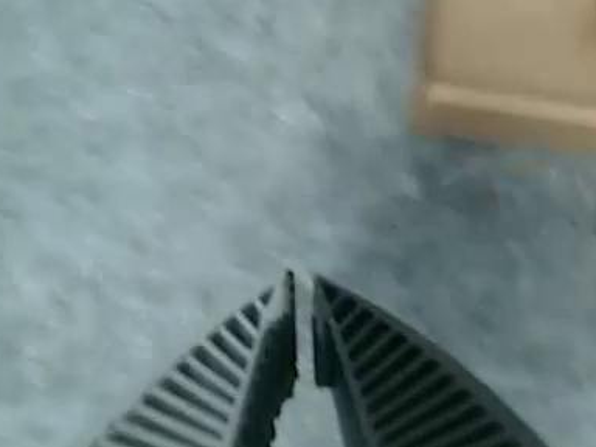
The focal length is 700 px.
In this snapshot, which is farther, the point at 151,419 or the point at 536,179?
the point at 536,179

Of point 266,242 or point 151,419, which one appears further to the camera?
point 266,242

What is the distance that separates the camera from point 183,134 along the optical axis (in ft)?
0.874

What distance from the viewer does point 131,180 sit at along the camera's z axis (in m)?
0.263

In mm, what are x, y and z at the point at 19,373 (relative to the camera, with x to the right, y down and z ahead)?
(-93, 50, 248)

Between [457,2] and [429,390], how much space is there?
213mm

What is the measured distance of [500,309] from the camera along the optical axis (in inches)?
9.69

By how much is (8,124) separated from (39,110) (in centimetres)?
1.2

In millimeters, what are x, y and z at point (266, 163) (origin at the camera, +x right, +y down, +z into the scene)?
(-12, -22, 261)

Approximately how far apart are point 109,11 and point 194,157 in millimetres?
72

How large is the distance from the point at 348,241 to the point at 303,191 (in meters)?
0.025

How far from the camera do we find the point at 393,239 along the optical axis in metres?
0.255

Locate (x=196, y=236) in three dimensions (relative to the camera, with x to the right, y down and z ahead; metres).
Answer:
(-0.036, 0.005, 0.255)

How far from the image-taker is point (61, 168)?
267 mm

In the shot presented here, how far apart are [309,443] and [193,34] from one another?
0.159 metres

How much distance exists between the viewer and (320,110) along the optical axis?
26.7 centimetres

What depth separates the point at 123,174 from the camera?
0.867ft

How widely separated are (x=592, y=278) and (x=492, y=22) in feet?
0.354

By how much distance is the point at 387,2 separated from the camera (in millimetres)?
279

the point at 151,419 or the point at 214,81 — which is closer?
the point at 151,419

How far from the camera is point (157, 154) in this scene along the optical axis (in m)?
0.265
